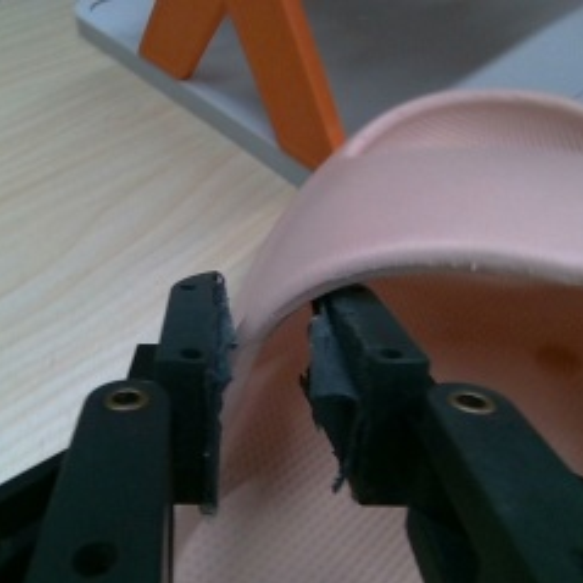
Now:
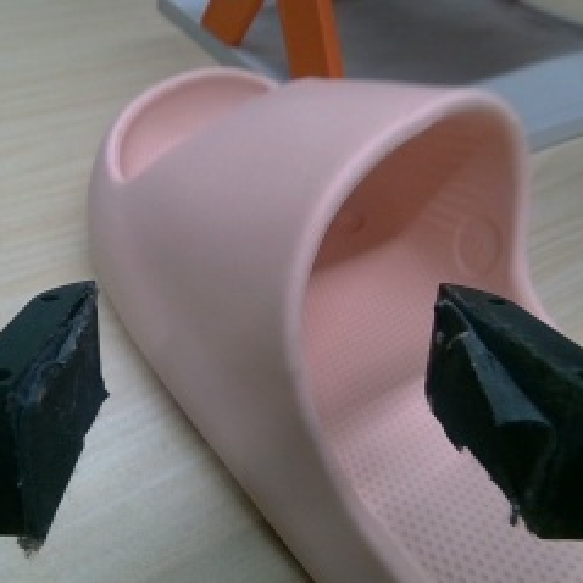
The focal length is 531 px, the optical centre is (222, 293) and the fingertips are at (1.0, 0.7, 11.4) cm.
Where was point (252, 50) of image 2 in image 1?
[207, 80]
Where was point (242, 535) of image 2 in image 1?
out of view
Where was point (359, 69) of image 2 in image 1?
[343, 84]
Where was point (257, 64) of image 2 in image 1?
[216, 99]
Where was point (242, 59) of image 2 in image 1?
[197, 94]
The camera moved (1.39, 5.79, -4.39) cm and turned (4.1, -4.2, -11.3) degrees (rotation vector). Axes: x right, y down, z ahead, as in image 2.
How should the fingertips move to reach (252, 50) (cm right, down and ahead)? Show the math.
Match in image 1: (207, 80)
Lens distortion: small
Corrected for the turn = (207, 80) rotated by (-4.1, 4.2, 11.3) degrees = (283, 127)
Disparity in y = 127 - 50 = 77 px
Pixels from centre = 127 - 293 = -166 px
Depth = (focal length * move down - pixels from centre * move ahead) / disparity = (531 * 5.79 - (-166) * (-4.39)) / 77 = (3074.49 - 728.74) / 77 = 2345.75 / 77 = 30.5 cm
Right of the camera = (x - centre x) * depth / focal length = (252 - 222) * 30.5 / 531 = 1.7 cm
Down from the camera = (y - centre y) * depth / focal length = (50 - 293) * 30.5 / 531 = -14.0 cm
Offset = (right, down, depth) - fingertips = (1.7, -14.0, 30.5) - (1.0, 0.7, 11.4) = (0.7, -14.7, 19.1) cm
Would the fingertips close on that exact spot? no
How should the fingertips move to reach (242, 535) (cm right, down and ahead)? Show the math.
Match in image 1: out of view, so can't triangulate
Estimated depth ≈ 13.3 cm
Right of the camera = (x - centre x) * depth / focal length = (242 - 222) * 13.3 / 531 = 0.5 cm
Down from the camera = (y - centre y) * depth / focal length = (535 - 293) * 13.3 / 531 = 6.1 cm
Offset = (right, down, depth) - fingertips = (0.5, 6.1, 13.3) - (1.0, 0.7, 11.4) = (-0.5, 5.4, 1.9) cm
Would the fingertips close on that exact spot? no
